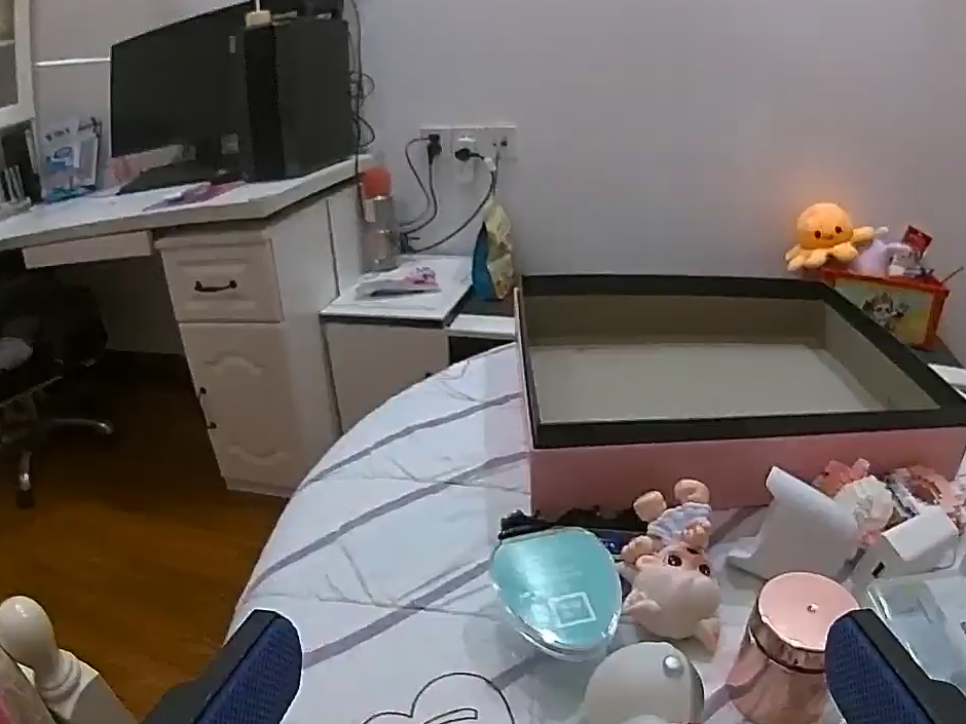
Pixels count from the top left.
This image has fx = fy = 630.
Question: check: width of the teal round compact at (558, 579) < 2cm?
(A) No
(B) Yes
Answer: (A)

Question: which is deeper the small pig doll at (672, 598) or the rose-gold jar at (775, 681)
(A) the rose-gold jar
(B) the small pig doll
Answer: (B)

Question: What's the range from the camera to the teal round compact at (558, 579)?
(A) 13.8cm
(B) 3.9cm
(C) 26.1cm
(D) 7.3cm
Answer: (C)

